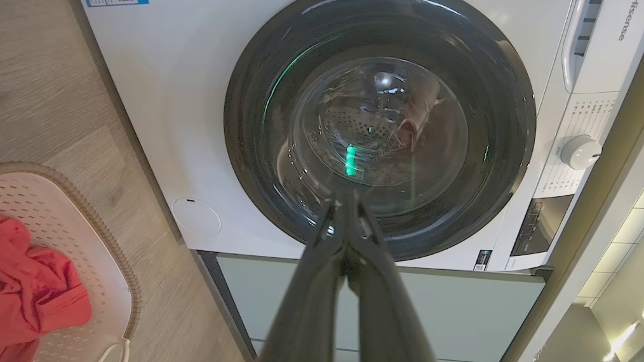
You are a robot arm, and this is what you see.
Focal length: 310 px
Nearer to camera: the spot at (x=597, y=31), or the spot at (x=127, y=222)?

the spot at (x=597, y=31)

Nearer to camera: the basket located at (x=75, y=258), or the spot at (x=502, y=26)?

the spot at (x=502, y=26)

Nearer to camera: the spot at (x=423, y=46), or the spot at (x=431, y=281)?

the spot at (x=423, y=46)

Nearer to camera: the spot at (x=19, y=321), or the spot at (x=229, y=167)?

the spot at (x=19, y=321)

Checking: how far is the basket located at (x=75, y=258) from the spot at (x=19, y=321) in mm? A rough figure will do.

88 millimetres

